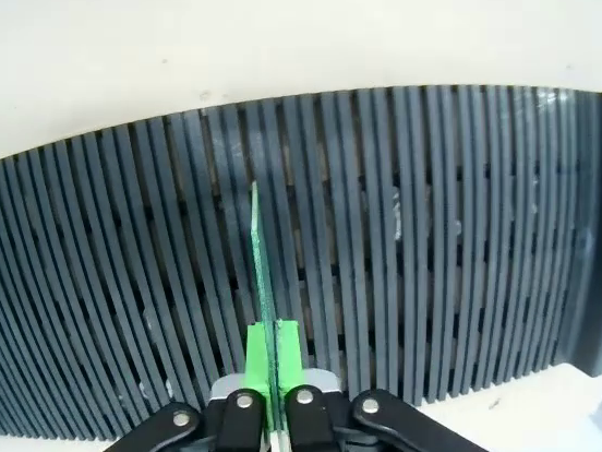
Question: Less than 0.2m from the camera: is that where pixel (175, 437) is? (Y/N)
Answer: Y

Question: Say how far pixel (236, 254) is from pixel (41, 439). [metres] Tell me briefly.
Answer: roughly 0.225m

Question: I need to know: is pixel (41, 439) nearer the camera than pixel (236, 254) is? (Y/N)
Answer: N

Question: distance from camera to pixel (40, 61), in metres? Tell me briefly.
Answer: Estimated at 0.159m.

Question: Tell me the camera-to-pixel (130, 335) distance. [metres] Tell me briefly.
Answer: I'd estimate 0.181m.

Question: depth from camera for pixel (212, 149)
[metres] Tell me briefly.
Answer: Around 0.164m.

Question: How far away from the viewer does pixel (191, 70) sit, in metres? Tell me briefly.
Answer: I'd say 0.170m.

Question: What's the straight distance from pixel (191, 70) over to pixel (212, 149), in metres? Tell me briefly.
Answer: 0.042m

